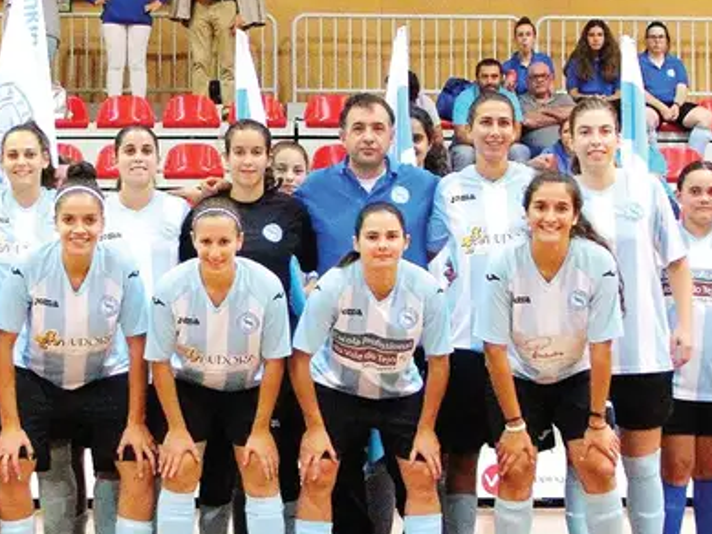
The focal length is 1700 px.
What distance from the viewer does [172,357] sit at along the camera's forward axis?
6209 mm

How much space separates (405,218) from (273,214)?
510mm

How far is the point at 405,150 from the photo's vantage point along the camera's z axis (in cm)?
819

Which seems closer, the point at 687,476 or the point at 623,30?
the point at 687,476

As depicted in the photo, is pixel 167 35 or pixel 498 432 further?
pixel 167 35

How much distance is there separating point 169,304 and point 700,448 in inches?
93.2

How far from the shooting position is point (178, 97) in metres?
15.4

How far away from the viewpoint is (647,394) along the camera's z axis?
253 inches

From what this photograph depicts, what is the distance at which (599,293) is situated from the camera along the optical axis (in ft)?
20.2

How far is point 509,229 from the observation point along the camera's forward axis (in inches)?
259

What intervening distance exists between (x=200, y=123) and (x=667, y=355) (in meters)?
9.21

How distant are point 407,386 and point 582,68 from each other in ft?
29.2

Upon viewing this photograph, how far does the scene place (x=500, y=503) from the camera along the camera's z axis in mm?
6225

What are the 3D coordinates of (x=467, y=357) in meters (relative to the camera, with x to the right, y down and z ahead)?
(0.42, 0.34, 6.46)

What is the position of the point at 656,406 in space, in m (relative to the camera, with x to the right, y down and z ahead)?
(1.13, 0.53, 6.44)

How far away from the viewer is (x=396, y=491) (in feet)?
22.8

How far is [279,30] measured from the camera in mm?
17408

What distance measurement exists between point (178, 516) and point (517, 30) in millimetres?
9734

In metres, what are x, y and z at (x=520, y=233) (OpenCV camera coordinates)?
(0.63, -0.13, 6.59)

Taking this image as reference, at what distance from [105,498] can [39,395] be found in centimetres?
54

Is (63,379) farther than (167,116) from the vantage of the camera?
No
